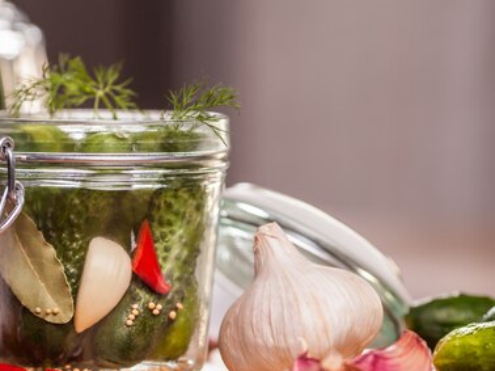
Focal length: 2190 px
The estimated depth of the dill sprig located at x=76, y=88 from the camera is 82.7 cm.
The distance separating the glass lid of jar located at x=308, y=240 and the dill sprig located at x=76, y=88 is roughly 11.2 cm.
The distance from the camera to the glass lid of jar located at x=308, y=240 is 85.8 cm.
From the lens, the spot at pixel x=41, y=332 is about 78.3 cm away.
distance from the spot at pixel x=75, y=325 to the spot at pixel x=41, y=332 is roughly 1.5 cm
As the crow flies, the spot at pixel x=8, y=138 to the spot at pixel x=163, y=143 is 5.5 cm.
